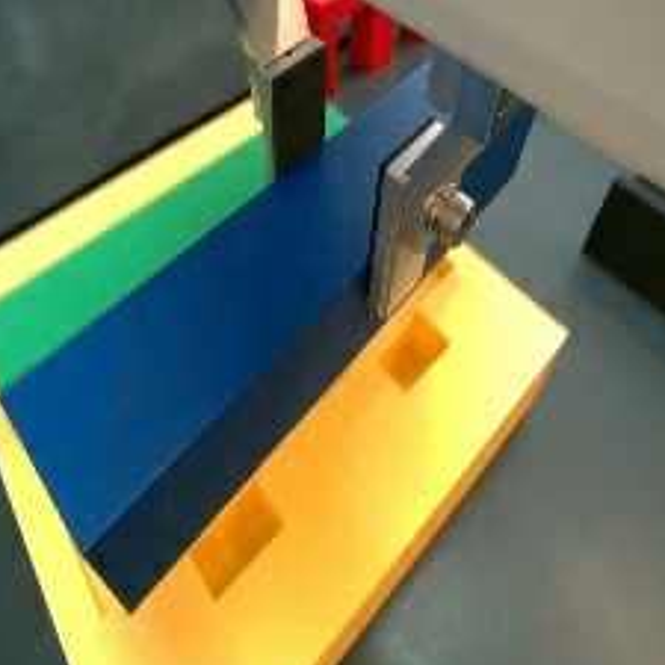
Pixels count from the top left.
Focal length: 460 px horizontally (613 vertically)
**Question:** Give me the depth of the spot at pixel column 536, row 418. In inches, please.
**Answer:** 10.7 in

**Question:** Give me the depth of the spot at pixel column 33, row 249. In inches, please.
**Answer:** 9.7 in

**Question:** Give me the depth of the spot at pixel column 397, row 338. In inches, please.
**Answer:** 9.5 in

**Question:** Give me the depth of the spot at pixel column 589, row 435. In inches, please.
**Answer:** 10.5 in

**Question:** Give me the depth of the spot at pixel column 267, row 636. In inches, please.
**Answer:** 6.4 in

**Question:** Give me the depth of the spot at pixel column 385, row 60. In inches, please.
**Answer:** 17.8 in

